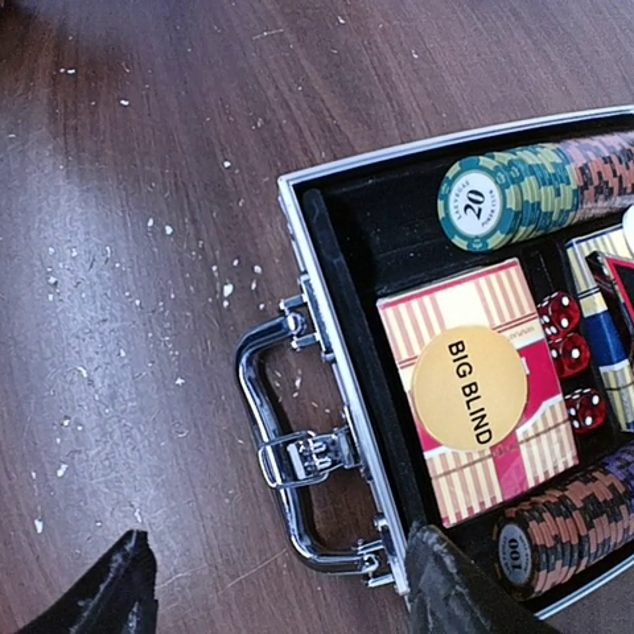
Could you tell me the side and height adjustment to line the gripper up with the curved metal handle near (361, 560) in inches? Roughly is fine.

Right 1 inch / down 2 inches

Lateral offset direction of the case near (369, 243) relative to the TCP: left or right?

Right

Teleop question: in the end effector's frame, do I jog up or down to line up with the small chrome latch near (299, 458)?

Down

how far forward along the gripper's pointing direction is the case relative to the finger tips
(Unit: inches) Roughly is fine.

About 5 inches

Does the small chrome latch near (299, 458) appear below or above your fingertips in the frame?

Above

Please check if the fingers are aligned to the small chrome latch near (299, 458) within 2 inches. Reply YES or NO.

YES

